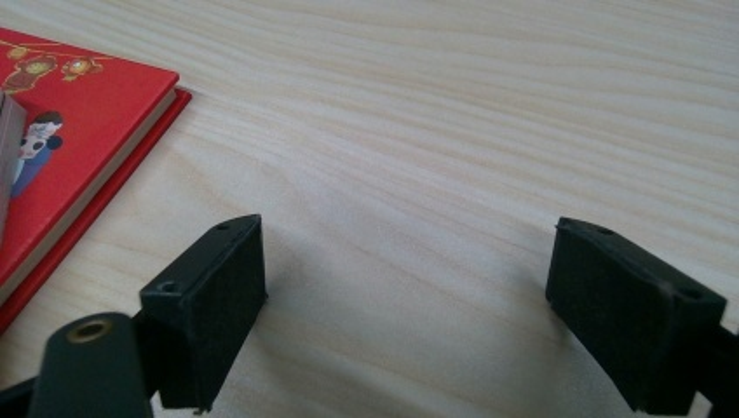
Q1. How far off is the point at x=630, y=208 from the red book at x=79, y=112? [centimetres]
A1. 17.5

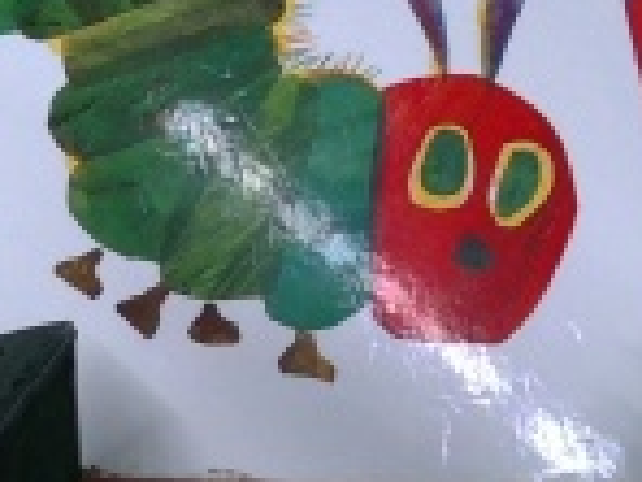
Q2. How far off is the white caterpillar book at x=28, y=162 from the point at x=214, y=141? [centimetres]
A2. 2.2

